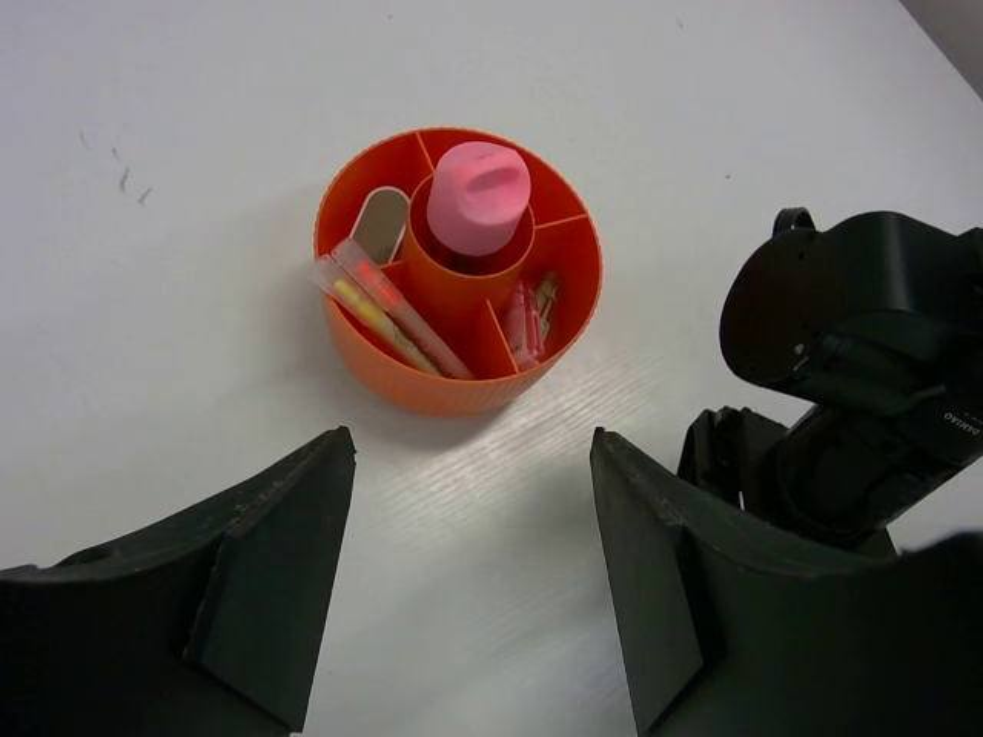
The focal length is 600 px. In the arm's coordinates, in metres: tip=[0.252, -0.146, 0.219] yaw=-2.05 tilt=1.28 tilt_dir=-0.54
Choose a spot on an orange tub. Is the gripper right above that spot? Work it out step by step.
Orange tub: at (555, 238)
Where the gripper would land: (410, 545)
Gap right in the image ≈ 0.068 m
Gap up in the image ≈ 0.159 m
Image right, in the arm's axes = (cos(yaw), sin(yaw)) = (cos(-2.05), sin(-2.05)) = (-0.461, -0.887)
Image up, in the arm's axes = (-sin(yaw), cos(yaw)) = (0.887, -0.461)
Move = gap right × image right + gap up × image up = 0.068 × (-0.461, -0.887) + 0.159 × (0.887, -0.461) = (0.110, -0.134) m
Goal = tip + move = (0.252, -0.146) + (0.110, -0.134) = (0.362, -0.280) m
Length of the move = √(0.110² + (-0.134)²) = 0.173 m
Lined up (within 0.02 m)? 0.173 ≥ 0.02, so no
